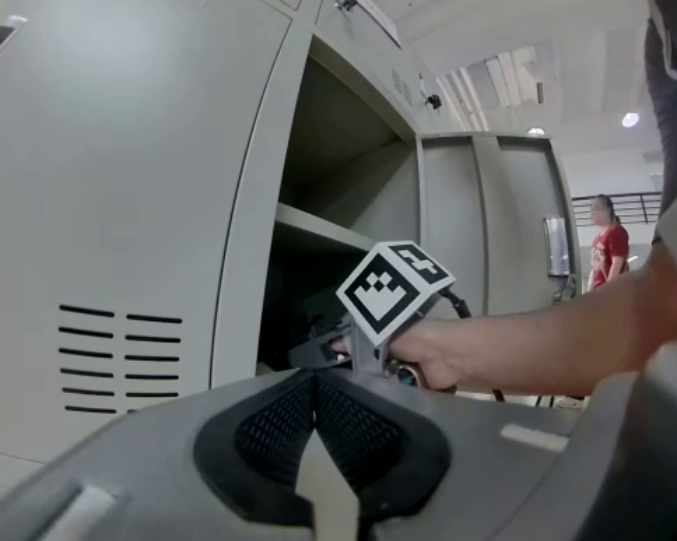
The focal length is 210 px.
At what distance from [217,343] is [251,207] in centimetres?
8.8

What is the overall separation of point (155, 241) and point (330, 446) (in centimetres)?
14.1

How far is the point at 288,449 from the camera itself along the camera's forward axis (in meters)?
0.079

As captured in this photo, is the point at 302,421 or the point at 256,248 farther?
the point at 256,248

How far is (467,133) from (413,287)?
0.336m

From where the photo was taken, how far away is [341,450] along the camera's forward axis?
0.274 feet

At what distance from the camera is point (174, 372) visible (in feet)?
0.296

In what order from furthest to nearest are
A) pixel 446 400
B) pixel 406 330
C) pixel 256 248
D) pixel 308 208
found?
pixel 308 208 → pixel 406 330 → pixel 256 248 → pixel 446 400

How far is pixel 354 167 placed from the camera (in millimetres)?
470

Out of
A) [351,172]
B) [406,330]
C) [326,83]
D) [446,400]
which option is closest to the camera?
[446,400]

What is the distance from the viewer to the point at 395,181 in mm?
387

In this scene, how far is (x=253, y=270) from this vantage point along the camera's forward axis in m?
0.128

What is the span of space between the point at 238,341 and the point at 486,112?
5.797 metres

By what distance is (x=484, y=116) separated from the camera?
140.71 inches

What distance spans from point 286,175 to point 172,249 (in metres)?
0.539

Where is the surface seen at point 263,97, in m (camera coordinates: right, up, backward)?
(-0.055, 0.136, -0.129)

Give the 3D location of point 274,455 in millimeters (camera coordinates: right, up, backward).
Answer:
(-24, -78, -69)

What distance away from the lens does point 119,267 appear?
7.2 cm

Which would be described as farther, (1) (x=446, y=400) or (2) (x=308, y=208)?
(2) (x=308, y=208)

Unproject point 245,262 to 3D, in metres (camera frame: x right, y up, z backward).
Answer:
(-0.058, 0.005, -0.124)

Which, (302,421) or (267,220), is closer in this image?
(302,421)

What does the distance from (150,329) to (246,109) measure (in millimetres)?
157

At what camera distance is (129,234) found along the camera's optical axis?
2.98 inches
